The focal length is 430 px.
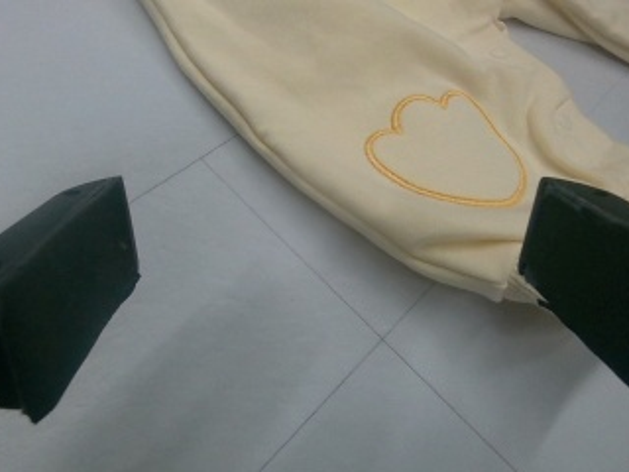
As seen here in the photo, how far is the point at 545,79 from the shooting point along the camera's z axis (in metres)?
0.189

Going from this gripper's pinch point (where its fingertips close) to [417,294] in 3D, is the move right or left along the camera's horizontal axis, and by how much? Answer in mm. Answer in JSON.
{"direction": "right", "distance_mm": 35}

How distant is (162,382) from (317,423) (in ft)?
0.153

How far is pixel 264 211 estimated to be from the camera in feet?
0.507

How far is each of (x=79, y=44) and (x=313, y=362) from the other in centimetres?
16.5

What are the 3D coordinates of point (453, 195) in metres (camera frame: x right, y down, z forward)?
(0.047, -0.014, 0.147)

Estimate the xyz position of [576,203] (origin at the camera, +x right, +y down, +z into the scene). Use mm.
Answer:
(48, -6, 79)

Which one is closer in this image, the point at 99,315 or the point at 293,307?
the point at 99,315

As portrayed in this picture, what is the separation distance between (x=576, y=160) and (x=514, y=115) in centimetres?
3.0

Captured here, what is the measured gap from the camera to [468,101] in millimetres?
177

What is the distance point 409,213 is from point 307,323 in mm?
48

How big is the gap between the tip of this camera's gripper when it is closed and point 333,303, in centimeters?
4.4

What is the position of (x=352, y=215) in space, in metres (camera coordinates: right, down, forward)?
(0.013, -0.007, 0.145)

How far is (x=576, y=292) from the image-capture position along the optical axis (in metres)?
0.080

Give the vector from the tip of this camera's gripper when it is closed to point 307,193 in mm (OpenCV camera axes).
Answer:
(-3, -11, 46)

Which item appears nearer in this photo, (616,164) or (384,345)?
(384,345)

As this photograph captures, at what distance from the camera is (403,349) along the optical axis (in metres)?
0.139

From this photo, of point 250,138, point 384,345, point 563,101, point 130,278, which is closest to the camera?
point 130,278

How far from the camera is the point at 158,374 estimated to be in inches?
4.84

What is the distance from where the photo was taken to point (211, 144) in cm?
16.5

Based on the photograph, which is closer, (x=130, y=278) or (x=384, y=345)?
(x=130, y=278)

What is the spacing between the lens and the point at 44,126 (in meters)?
0.157

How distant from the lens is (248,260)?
14.4 centimetres

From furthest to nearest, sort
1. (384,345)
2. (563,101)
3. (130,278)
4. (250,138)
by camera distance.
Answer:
(563,101)
(250,138)
(384,345)
(130,278)

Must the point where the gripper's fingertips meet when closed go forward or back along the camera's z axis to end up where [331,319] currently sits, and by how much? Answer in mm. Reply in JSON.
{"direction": "forward", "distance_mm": 32}

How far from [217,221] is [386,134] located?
70 mm

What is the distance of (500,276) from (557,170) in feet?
0.206
